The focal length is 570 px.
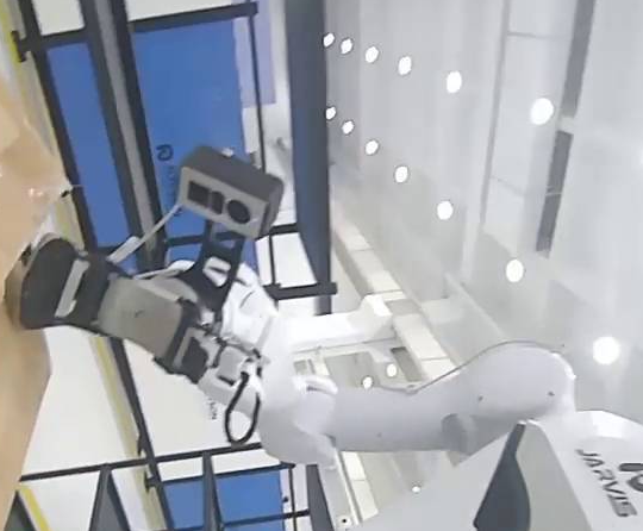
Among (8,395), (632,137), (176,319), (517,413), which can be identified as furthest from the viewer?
(632,137)

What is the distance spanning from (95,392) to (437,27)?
452.1 centimetres

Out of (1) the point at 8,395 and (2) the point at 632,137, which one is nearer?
(1) the point at 8,395

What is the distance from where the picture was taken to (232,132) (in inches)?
123.22

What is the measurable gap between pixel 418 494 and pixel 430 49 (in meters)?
5.87

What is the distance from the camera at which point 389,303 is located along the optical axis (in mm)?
5929

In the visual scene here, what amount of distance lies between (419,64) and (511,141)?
3.892ft

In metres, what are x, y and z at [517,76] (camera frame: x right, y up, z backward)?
(1.586, 1.509, -5.369)

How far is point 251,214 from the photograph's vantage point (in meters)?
0.39

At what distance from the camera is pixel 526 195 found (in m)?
5.46

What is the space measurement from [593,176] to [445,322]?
1.64 meters

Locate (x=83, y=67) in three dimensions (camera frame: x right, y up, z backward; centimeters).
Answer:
(-113.0, 94.7, -283.7)

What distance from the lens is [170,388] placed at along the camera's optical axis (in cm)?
360.2

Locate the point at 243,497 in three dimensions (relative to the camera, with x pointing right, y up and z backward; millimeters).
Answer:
(-503, -1532, -3610)

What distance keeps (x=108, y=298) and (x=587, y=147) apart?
5377mm

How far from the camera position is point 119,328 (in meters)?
0.37

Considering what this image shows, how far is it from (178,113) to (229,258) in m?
2.79

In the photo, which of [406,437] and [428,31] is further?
[428,31]

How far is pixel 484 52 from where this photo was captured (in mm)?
5497

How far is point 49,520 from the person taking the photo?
1.97m

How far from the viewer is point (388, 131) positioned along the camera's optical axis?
21.413 ft

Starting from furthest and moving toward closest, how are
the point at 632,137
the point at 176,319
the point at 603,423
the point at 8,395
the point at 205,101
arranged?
the point at 632,137 > the point at 205,101 > the point at 603,423 > the point at 176,319 > the point at 8,395

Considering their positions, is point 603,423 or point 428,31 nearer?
point 603,423
